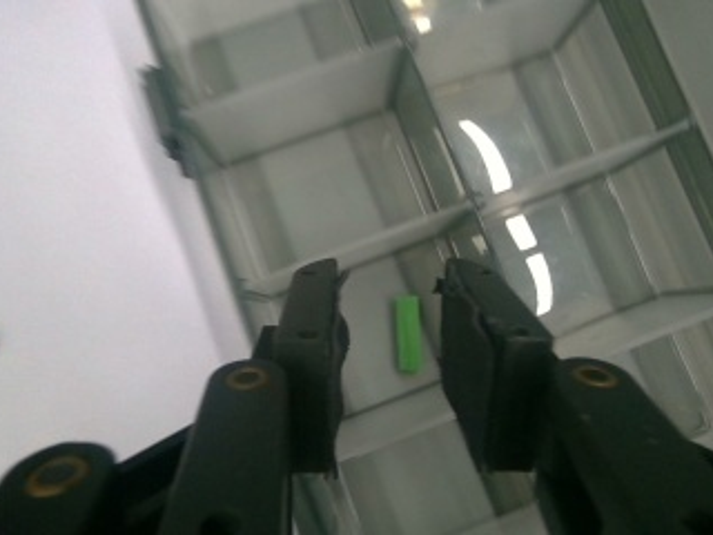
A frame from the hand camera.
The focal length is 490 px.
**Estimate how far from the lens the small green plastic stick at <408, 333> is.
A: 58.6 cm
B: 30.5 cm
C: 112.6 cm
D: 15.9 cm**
D

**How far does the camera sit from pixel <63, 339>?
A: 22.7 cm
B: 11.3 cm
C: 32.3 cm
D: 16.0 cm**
D

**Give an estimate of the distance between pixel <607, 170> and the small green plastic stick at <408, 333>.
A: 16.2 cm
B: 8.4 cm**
B

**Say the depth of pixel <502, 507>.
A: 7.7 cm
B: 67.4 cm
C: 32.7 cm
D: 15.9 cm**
D

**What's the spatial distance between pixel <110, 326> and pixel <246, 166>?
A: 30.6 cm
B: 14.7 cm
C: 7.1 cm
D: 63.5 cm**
C

